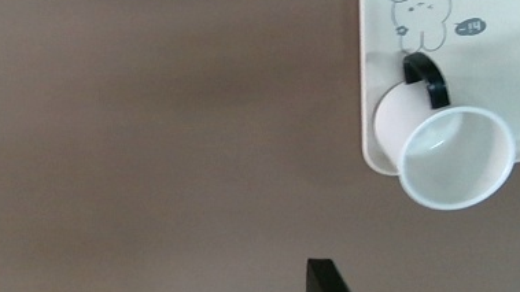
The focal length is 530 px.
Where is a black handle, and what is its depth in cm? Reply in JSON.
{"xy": [419, 66], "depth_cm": 44.1}
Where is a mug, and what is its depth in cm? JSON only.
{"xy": [452, 152], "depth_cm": 50.5}
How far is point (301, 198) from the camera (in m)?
0.54
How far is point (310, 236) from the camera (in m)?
0.56
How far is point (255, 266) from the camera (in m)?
0.57
